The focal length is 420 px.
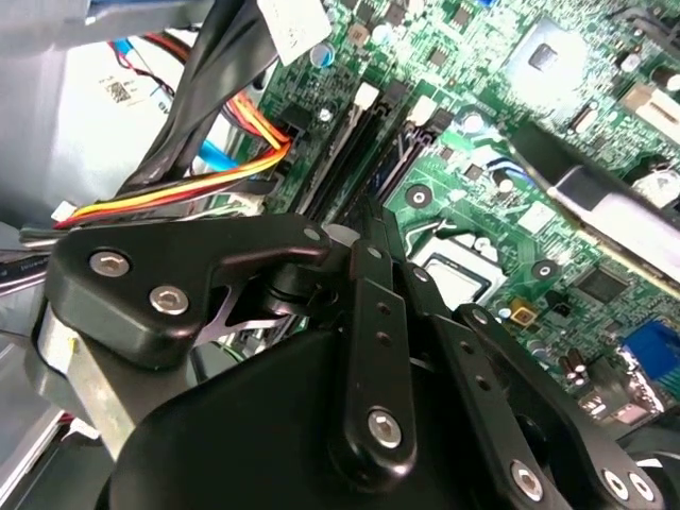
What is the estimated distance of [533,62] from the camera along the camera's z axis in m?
0.157

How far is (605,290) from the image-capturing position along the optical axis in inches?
8.17

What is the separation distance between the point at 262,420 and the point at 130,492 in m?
0.021

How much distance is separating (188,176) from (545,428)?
12.9 cm

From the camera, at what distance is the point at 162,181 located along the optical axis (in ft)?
0.466

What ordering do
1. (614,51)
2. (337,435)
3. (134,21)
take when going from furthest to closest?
(614,51) > (134,21) > (337,435)

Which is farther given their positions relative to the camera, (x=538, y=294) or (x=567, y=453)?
(x=538, y=294)

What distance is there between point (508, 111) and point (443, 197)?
44 mm

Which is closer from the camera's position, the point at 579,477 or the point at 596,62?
the point at 579,477

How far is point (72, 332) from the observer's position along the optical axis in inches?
2.86

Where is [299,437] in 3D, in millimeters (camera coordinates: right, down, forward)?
(-6, 29, 65)

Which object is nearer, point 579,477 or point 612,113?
point 579,477

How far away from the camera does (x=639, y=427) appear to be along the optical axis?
18.7 centimetres

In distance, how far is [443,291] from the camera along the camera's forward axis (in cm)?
21.1

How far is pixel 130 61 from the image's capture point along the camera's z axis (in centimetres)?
13.0

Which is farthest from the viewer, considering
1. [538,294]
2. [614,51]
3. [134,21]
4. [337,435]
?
[538,294]

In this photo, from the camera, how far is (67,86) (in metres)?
0.195

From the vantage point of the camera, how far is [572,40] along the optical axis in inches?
6.01

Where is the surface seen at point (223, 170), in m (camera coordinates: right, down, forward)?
(-0.040, -0.028, 0.146)

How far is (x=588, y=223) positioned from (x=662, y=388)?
145 millimetres

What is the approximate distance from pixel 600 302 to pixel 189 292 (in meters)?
0.209

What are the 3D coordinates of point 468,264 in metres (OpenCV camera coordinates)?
(0.062, 0.006, 0.202)

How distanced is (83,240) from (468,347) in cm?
8.3
